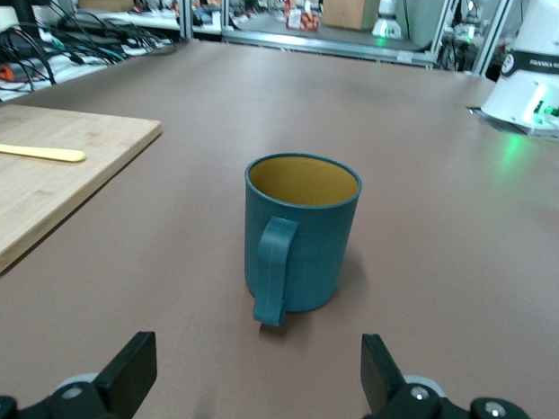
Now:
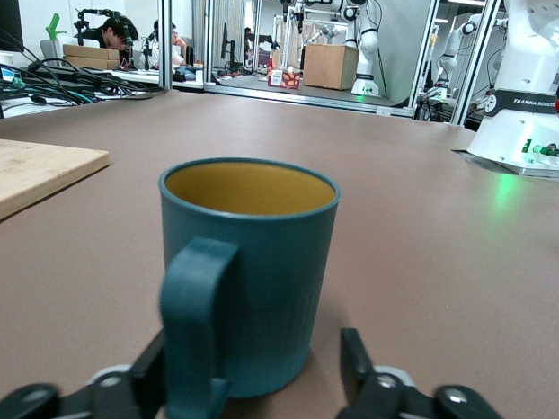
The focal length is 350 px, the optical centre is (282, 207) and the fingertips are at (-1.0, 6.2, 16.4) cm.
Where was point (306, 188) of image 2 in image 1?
[339, 180]
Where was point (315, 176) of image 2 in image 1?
[345, 169]
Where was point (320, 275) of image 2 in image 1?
[346, 240]
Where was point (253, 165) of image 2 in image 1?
[303, 160]
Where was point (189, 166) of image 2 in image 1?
[261, 161]
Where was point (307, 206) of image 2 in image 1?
[341, 196]
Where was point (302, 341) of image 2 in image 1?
[332, 279]
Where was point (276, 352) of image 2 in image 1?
[316, 286]
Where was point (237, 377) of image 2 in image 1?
[291, 299]
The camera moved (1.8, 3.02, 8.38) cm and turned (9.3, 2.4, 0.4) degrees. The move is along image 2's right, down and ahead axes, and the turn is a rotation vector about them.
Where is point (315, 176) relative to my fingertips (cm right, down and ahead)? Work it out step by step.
Same point in image 1: (345, 169)
Lens distortion: small
Without the rotation = (345, 169) rotated by (-9.3, -2.4, -0.4) degrees = (330, 226)
Shift in y = 226 - 176 = 50 px
Pixels from centre = 226 - 207 = 19 px
Depth = (focal length × move down - pixels from centre × move ahead) / shift = (350 × 3.02 - 19 × 8.38) / 50 = (1057 - 159.22) / 50 = 897.78 / 50 = 18.0 cm
Right of the camera = (x - centre x) × depth / focal length = (315 - 282) × 18.0 / 350 = 1.7 cm
Down from the camera = (y - centre y) × depth / focal length = (176 - 207) × 18.0 / 350 = -1.6 cm
From the fingertips = (right, down, depth) - fingertips = (1.7, -1.6, 18.0) - (-1.0, 6.2, 16.4) = (2.7, -7.8, 1.6) cm
Is that point where the fingertips would close? no
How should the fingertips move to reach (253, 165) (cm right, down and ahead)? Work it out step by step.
Same point in image 1: (303, 160)
Lens distortion: small
Without the rotation = (303, 160) rotated by (-9.3, -2.4, -0.4) degrees = (288, 217)
Shift in y = 217 - 165 = 52 px
Pixels from centre = 217 - 207 = 10 px
Depth = (focal length × move down - pixels from centre × move ahead) / shift = (350 × 3.02 - 10 × 8.38) / 52 = (1057 - 83.8) / 52 = 973.2 / 52 = 18.7 cm
Right of the camera = (x - centre x) × depth / focal length = (253 - 282) × 18.7 / 350 = -1.5 cm
Down from the camera = (y - centre y) × depth / focal length = (165 - 207) × 18.7 / 350 = -2.2 cm
From the fingertips = (right, down, depth) - fingertips = (-1.5, -2.2, 18.7) - (-1.0, 6.2, 16.4) = (-0.5, -8.4, 2.3) cm
Is that point where the fingertips would close? no
